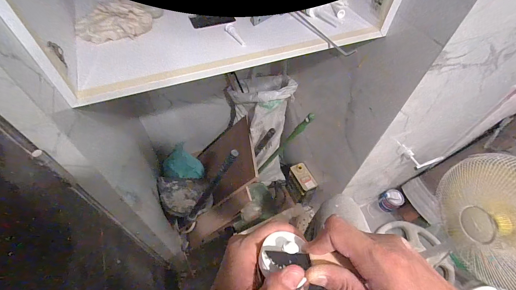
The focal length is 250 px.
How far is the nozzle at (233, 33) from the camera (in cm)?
62.9
